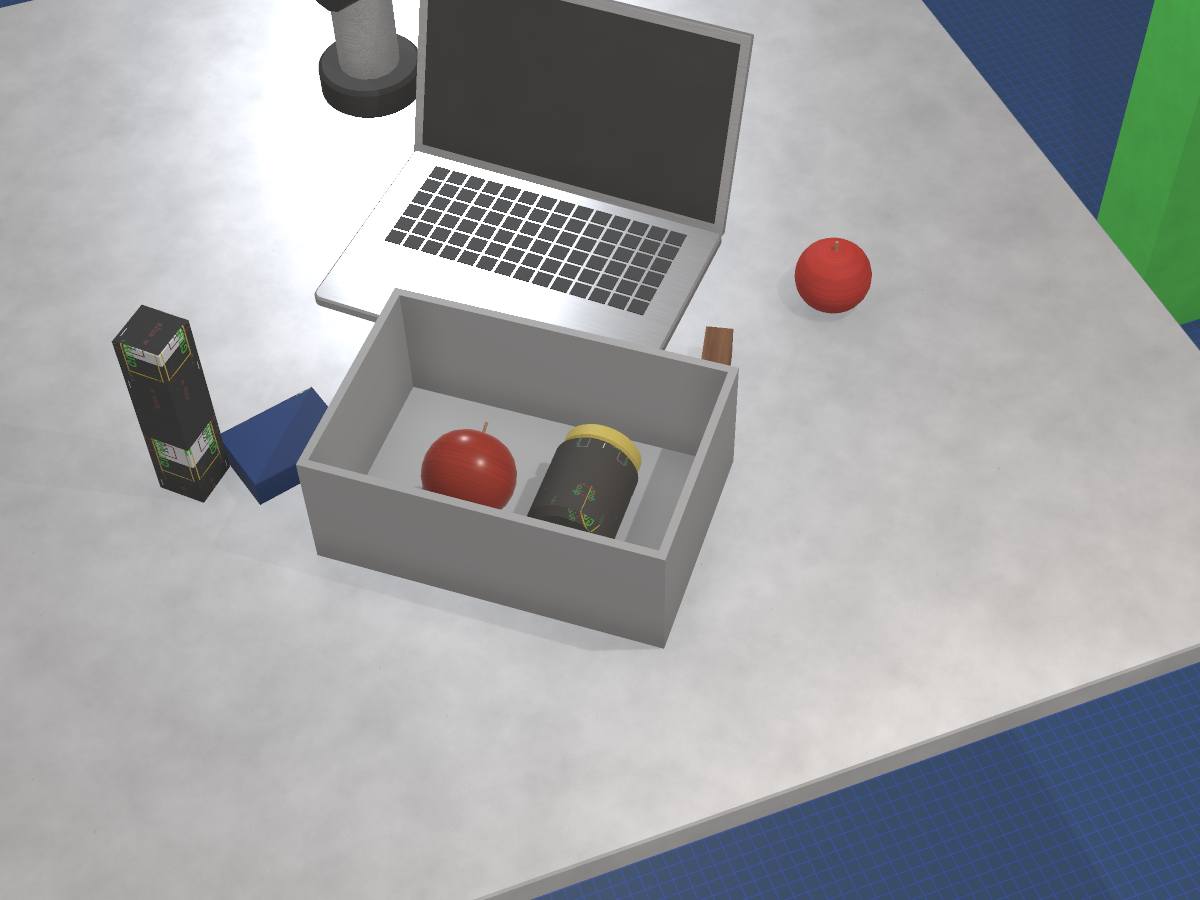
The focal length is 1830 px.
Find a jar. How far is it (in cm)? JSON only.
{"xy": [589, 481], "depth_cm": 145.9}
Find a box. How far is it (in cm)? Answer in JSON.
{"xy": [273, 444], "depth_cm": 155.1}
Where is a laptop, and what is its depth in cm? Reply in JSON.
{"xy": [558, 167], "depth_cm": 175.2}
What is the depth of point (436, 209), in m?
1.751
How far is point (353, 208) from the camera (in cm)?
177.2
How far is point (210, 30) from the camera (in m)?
1.950
